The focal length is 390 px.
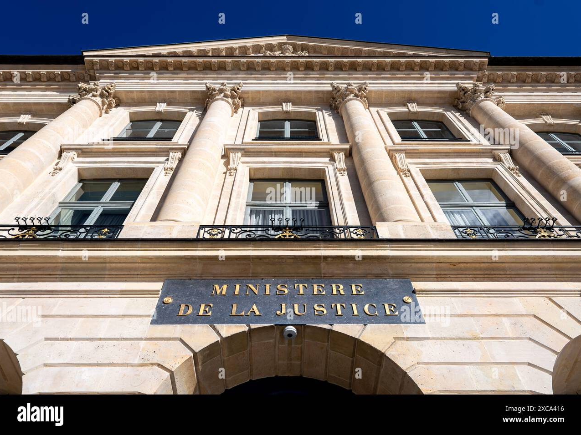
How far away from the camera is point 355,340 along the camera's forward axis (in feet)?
20.1

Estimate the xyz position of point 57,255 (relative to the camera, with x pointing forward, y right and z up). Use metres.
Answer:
(7.22, -4.29, -0.71)

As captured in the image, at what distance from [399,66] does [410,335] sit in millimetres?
14761

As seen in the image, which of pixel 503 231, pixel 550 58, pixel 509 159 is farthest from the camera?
pixel 550 58

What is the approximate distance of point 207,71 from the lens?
1778 cm

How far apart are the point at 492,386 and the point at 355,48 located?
17.4 m

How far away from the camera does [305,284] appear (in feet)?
23.4

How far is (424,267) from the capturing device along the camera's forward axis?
23.9 ft

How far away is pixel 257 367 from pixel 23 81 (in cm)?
1806

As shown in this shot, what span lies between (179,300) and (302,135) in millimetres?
9932

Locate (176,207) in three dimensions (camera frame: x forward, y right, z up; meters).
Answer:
(9.02, -2.62, 0.23)

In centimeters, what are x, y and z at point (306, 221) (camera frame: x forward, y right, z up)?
(1016, 41, -10)

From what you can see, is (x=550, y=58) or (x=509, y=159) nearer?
(x=509, y=159)

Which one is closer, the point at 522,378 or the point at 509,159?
the point at 522,378

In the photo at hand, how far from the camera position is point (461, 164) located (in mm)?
12177

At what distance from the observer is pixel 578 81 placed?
58.7ft

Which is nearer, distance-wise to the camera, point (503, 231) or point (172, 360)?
point (172, 360)

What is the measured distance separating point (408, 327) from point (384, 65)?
47.3ft

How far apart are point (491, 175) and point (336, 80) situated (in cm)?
815

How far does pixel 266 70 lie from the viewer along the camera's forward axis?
1794 centimetres

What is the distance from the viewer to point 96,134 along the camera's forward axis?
550 inches

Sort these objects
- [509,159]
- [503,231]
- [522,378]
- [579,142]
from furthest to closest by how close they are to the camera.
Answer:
[579,142] > [509,159] > [503,231] > [522,378]

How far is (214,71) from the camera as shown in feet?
58.5
